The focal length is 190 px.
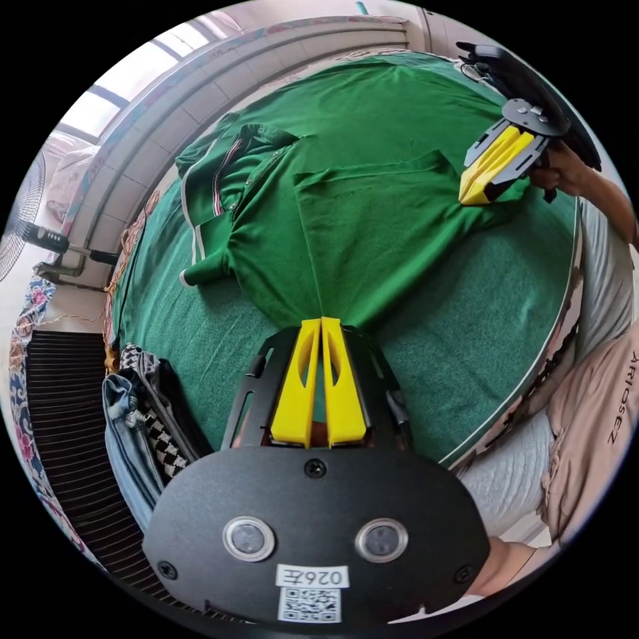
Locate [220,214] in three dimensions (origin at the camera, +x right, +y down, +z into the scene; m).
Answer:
(-0.152, -0.165, 0.232)

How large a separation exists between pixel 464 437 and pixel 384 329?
14.8 centimetres

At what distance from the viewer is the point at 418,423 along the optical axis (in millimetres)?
156

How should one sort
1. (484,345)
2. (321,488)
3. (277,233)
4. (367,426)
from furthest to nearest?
1. (277,233)
2. (484,345)
3. (367,426)
4. (321,488)

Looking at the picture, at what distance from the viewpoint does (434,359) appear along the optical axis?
0.158m

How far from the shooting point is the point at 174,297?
0.280 meters

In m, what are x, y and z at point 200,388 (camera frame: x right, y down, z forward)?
(-0.189, 0.100, 0.248)

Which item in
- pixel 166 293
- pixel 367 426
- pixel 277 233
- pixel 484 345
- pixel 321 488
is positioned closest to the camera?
pixel 321 488

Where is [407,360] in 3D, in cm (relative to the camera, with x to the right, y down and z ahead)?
(8.2, 3.4, 16.6)

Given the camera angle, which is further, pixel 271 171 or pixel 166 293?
pixel 166 293

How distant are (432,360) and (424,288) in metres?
0.069

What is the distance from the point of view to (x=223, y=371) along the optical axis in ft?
0.772

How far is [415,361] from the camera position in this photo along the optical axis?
6.43 inches

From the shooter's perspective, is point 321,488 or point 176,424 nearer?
point 321,488

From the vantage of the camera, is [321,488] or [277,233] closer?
[321,488]

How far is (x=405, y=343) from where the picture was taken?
0.167 m

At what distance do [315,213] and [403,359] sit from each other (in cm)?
17.8

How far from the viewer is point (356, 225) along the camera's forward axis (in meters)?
0.176

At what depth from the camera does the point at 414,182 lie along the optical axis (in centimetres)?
16.7

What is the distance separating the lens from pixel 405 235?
0.534 ft

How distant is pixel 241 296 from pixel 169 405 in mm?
218

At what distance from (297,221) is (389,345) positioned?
16.8 centimetres

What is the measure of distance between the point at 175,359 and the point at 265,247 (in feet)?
0.838
